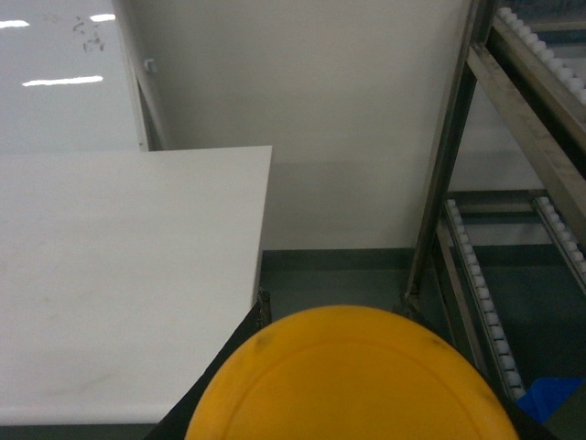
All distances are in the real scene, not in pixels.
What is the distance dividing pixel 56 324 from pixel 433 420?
0.459m

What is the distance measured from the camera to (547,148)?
503mm

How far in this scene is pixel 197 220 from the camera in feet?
1.754

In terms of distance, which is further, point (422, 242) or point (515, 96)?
point (422, 242)

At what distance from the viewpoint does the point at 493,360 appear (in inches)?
33.48

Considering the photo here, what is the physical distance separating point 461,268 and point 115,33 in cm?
97.3

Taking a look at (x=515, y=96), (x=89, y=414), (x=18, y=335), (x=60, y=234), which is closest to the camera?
(x=89, y=414)

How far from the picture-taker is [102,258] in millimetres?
484

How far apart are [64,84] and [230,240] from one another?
1.553 feet

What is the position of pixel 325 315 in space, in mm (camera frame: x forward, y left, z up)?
(77, -5, -18)

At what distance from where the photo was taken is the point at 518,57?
0.626m

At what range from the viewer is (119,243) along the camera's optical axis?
1.657 feet

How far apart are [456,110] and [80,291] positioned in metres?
0.778

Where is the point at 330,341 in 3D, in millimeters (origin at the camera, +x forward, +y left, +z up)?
(72, -6, -22)

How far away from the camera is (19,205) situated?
0.588 m

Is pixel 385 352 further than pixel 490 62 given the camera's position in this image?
No

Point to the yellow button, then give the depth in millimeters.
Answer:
(352, 379), 65 millimeters

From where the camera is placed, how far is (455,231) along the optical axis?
1.073 m
